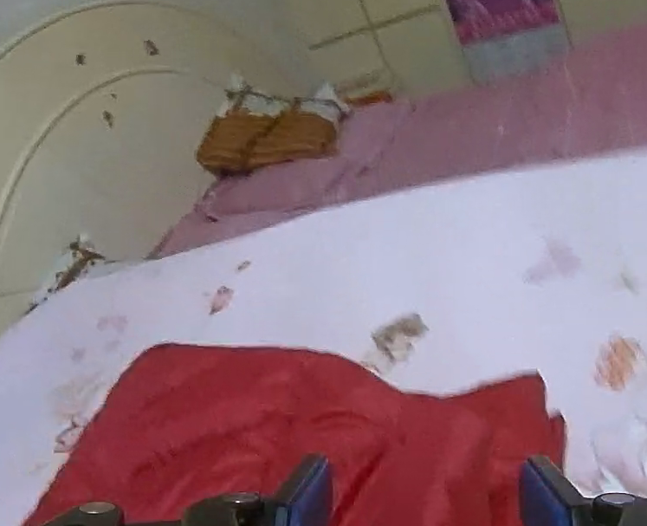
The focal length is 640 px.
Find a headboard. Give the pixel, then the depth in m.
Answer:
(19, 149), 1.242 m

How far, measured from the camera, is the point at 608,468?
0.853 feet

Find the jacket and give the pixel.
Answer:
[270,435]

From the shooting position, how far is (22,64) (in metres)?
1.267

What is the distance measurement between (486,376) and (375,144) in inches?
57.95

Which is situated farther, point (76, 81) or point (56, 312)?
point (76, 81)

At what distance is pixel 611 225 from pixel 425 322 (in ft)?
0.493

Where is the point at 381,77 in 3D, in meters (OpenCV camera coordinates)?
(0.214, -0.737, 2.500)

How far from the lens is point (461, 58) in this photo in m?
2.359

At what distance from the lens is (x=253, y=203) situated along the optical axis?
1631mm

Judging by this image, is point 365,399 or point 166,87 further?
point 166,87

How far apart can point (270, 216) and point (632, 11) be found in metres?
1.548

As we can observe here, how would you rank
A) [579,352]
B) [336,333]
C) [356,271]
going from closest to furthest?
1. [579,352]
2. [336,333]
3. [356,271]

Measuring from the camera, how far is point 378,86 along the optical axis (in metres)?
2.478

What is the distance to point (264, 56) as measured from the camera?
7.130 feet

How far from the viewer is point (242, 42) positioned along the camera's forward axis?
2061 millimetres

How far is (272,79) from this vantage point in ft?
7.195

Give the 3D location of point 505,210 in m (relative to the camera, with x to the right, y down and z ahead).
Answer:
(0.145, -0.044, 0.506)

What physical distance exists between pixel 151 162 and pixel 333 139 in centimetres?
52.2
